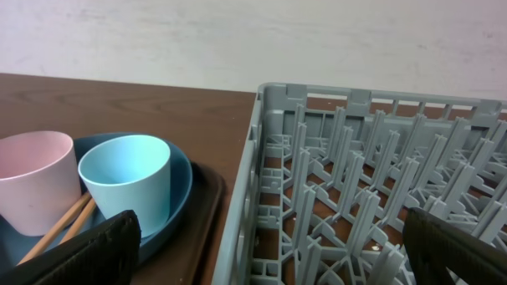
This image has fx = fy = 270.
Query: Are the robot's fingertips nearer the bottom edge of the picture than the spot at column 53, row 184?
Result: Yes.
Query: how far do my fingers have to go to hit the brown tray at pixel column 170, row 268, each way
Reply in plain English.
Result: The brown tray is 8.7 centimetres left, 14.3 centimetres down and 10.0 centimetres forward.
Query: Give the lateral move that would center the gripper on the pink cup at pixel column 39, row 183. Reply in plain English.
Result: Best guess: 19.2 centimetres left.
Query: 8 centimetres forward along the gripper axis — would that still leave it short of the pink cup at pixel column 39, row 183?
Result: yes
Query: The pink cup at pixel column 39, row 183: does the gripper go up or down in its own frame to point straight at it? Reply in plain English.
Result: In the gripper's own frame, the vertical direction toward the pink cup at pixel column 39, row 183 is down.
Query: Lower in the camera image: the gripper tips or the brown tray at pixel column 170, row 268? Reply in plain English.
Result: In the camera image, the brown tray at pixel column 170, row 268 appears lower than the gripper tips.
